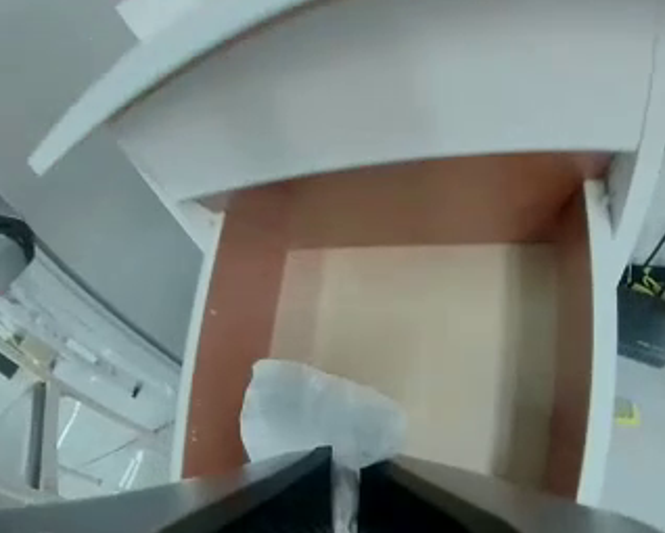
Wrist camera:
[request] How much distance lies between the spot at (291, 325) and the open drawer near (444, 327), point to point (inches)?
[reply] 6.2 inches.
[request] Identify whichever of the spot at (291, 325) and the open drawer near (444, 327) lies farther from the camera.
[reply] The spot at (291, 325).
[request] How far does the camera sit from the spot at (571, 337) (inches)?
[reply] 6.7 inches.
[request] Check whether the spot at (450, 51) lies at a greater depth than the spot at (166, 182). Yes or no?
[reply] No.
